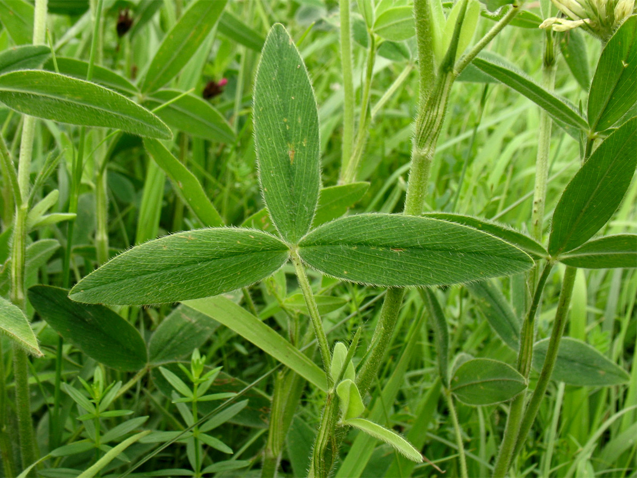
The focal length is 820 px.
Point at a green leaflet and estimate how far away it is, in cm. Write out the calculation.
Location: (407, 250)
Opposite edges: (299, 245), (530, 258)
Size in the image = √((530 - 299)² + (258 - 245)²) = 231 px
Actual size ≈ 4.9 cm
Distance from the camera = focal length · actual size / size in the image = 820 · 4.9 / 231 = 17.4 cm
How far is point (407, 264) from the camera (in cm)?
17.3
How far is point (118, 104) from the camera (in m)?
0.191
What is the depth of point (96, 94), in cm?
19.1
